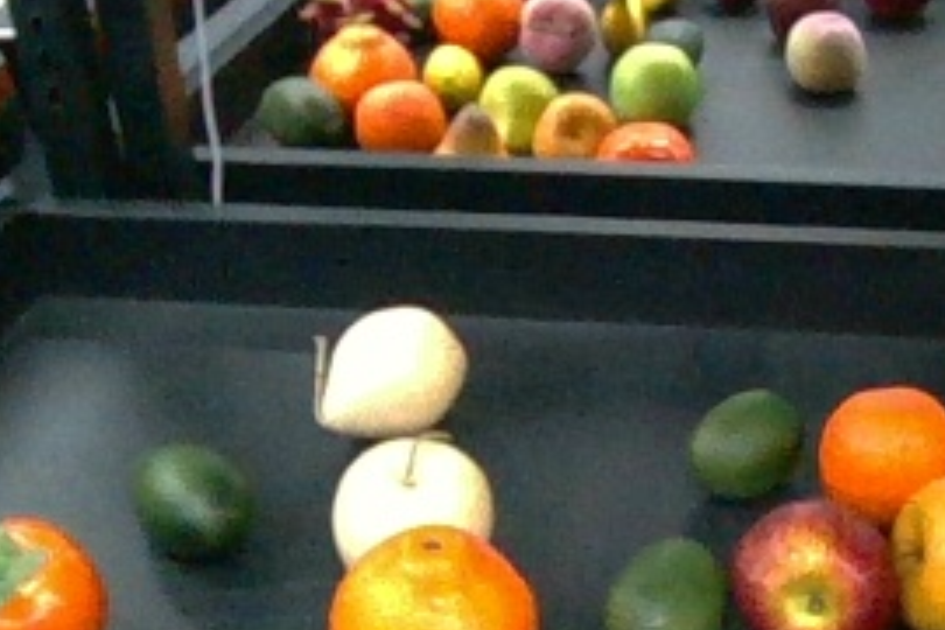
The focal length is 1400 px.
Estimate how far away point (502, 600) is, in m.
0.655
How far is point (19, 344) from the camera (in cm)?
101.8
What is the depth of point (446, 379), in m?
0.899
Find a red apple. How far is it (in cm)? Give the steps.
Position in the image: (813, 575)
Endpoints: (741, 606), (890, 556)
Apparent span = sqrt((890 - 741)**2 + (606 - 556)**2) = 157 px
Real span ~ 8.1 cm
Depth = focal length * real span / apparent span = 1400 * 8.1 / 157 = 72.2 cm
